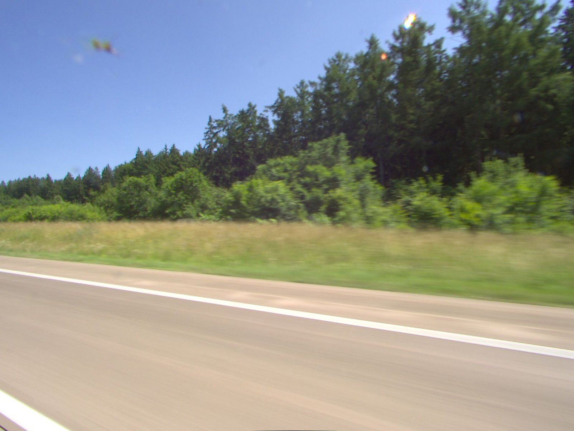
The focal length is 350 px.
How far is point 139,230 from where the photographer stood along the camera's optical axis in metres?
21.6

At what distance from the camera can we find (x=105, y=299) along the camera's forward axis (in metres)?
7.26

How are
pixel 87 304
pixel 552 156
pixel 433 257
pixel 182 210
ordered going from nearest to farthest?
pixel 87 304
pixel 433 257
pixel 552 156
pixel 182 210

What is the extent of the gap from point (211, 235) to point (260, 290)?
9.26m

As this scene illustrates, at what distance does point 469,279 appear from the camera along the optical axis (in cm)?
910

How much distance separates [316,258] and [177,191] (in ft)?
126

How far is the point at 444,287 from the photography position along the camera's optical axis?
825 centimetres

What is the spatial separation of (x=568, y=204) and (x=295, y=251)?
23196mm

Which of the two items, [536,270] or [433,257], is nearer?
[536,270]

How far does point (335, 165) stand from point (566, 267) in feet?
89.4

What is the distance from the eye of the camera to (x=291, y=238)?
16439mm

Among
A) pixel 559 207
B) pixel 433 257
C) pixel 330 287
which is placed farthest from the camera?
pixel 559 207

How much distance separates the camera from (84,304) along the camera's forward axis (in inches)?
267

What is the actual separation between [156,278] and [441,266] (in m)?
8.24

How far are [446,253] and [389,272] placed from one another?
1790mm

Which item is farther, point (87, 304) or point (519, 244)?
point (519, 244)

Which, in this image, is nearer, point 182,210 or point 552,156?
point 552,156

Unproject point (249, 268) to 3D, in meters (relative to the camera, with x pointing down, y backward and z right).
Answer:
(1.77, -12.30, -1.32)

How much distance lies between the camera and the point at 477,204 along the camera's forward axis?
21.7 metres

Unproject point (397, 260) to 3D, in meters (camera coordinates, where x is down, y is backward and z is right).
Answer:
(1.36, -11.01, 3.48)

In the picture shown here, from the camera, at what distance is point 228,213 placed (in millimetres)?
33142

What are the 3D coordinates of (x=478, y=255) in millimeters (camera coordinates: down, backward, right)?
(1172, -10514, 5796)

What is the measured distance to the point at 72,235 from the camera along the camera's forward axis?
2387 cm
